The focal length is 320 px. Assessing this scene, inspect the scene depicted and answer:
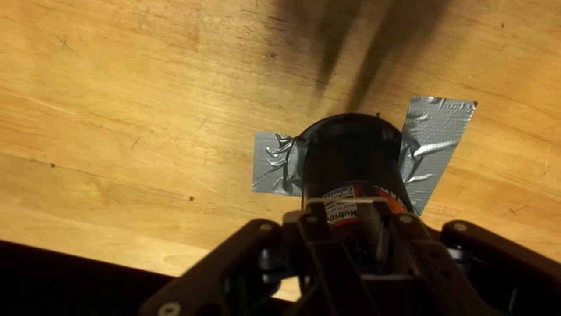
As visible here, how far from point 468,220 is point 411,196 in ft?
0.225

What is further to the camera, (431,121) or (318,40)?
(431,121)

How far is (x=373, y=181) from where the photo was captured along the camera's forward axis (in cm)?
20.5

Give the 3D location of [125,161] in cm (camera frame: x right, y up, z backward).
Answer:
(-14.5, -0.1, -29.8)

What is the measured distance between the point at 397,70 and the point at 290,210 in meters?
0.165

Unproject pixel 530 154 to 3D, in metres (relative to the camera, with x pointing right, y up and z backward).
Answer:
(0.203, 0.004, -0.262)

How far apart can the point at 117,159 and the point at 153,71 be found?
0.343 ft

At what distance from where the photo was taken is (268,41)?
0.220 meters

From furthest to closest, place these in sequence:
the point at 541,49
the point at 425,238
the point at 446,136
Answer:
the point at 446,136, the point at 541,49, the point at 425,238

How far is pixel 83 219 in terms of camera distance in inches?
14.23

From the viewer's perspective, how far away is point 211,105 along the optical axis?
0.833 feet

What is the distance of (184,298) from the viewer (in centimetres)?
8.5

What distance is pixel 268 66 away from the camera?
0.758 ft

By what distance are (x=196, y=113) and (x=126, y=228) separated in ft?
0.611

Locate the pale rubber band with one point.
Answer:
[343,200]

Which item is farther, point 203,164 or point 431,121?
point 203,164

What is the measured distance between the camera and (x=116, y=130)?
0.908ft

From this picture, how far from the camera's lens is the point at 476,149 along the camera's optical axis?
0.263 m
